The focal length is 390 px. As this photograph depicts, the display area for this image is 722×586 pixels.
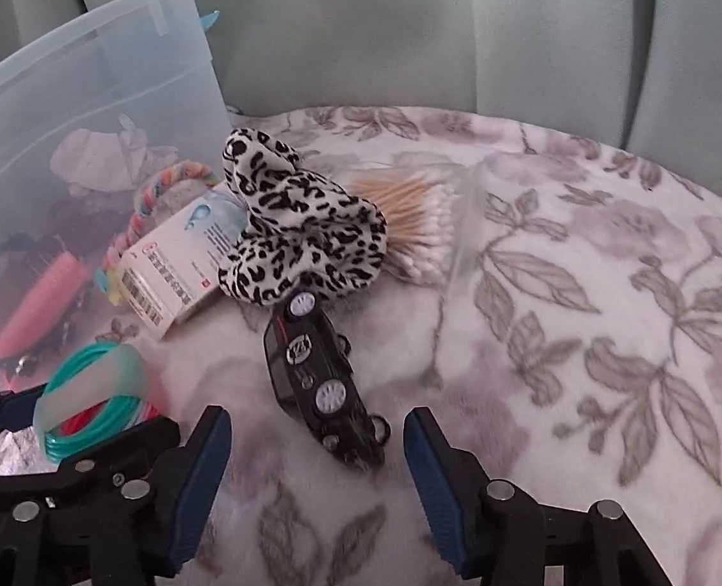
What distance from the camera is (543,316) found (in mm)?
156

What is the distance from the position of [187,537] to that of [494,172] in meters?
0.247

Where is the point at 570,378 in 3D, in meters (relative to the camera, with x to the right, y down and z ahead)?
(0.082, 0.031, 0.134)

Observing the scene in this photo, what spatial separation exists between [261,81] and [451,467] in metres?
0.368

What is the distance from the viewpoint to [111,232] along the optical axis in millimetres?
186

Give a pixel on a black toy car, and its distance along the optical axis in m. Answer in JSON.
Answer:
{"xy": [323, 390], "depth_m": 0.113}

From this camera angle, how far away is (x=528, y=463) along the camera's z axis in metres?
0.116

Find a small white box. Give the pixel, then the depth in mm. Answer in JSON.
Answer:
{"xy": [179, 263], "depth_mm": 179}

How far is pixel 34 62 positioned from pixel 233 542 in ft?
0.705

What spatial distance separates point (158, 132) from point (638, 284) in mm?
265

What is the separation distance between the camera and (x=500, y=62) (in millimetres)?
219

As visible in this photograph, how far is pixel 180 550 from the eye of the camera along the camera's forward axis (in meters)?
0.060

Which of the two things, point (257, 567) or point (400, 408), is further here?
point (400, 408)

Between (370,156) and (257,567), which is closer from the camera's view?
(257,567)

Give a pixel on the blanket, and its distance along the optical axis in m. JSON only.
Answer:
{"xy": [625, 371], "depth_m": 0.129}

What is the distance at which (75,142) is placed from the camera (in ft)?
0.484

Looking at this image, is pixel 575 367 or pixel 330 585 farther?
pixel 575 367

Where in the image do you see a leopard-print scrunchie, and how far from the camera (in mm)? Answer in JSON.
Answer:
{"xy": [300, 231], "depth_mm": 148}

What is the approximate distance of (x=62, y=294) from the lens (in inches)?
6.79

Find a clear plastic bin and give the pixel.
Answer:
(7,117)

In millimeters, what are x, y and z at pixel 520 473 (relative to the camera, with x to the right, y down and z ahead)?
(55, 59, 114)

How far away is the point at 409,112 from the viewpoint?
0.967ft
